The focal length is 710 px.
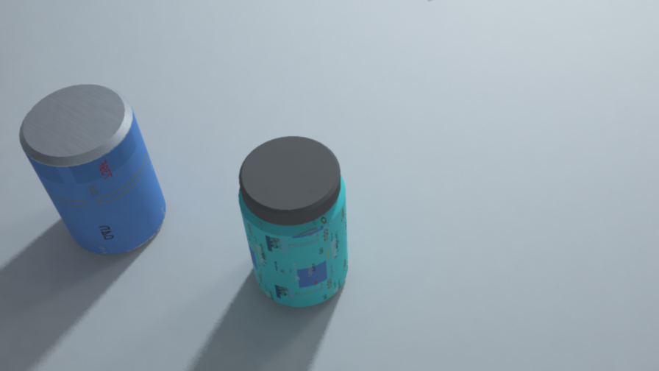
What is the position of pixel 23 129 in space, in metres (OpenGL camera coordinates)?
(-0.199, 0.037, -0.463)

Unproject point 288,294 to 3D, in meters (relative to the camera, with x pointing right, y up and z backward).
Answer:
(-0.027, -0.073, -0.479)

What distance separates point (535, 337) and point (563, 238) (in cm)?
8.6

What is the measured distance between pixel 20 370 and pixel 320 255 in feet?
0.71

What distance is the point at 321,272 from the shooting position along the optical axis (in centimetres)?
46.4

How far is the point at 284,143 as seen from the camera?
445 millimetres

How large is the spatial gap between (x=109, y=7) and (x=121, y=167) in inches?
12.33

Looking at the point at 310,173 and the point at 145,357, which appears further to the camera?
the point at 145,357

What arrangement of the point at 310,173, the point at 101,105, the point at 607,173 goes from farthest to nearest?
the point at 607,173, the point at 101,105, the point at 310,173

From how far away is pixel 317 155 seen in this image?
437 millimetres

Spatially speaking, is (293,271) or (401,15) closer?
(293,271)

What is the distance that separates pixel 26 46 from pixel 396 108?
36.4 centimetres

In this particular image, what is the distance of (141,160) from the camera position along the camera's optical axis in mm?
491

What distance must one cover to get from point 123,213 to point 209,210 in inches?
2.99

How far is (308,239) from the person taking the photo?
1.413ft

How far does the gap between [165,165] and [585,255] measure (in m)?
0.33

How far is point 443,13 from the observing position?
694 mm

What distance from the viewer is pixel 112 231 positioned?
50.6cm

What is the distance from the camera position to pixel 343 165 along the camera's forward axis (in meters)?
0.58

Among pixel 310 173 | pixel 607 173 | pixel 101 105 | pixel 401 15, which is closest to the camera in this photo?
pixel 310 173

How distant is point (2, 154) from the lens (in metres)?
0.60

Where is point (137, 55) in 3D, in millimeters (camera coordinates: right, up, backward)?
(-181, 123, -673)
